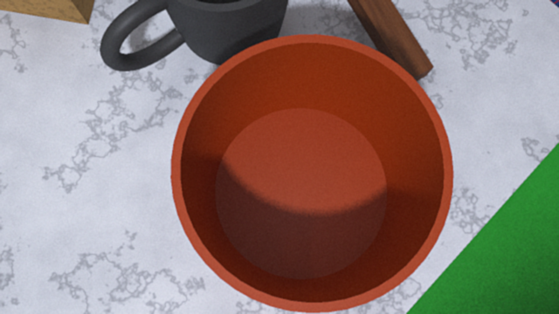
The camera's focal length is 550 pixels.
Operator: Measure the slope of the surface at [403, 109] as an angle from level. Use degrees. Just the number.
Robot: 87
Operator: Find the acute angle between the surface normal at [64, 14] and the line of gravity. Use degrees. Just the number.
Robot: 90
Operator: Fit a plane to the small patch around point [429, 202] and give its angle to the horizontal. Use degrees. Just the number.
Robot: 88
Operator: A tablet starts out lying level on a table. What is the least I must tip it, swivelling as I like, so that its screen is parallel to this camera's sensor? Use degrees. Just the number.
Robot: 12
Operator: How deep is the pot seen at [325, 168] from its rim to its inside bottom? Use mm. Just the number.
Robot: 78
